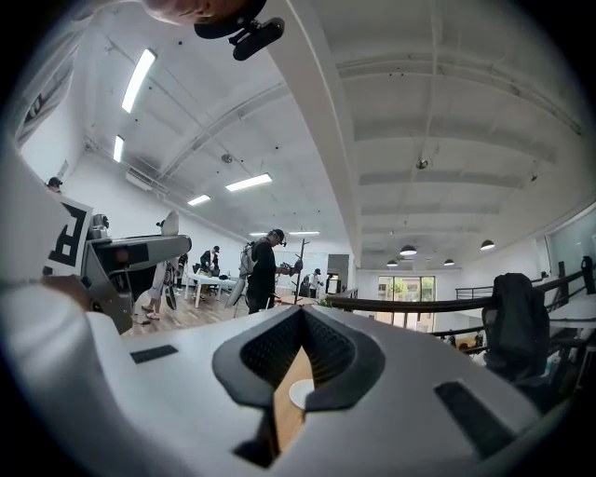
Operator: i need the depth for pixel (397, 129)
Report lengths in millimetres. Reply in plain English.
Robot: Seen from the camera, pixel (397, 129) lies at a depth of 1820 mm.
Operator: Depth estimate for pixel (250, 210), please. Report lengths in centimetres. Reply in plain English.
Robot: Seen from the camera, pixel (250, 210) lies at a depth of 568.1 cm.
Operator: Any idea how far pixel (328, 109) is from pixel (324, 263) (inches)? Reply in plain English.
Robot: Straight-line distance, pixel (328, 109) to pixel (324, 263): 219.3 in.
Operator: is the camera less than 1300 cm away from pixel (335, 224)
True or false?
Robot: True
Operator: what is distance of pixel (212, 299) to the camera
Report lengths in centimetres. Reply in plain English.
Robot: The z-distance from the camera to pixel (212, 299) is 395.4 cm.
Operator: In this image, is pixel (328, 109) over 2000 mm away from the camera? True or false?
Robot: False
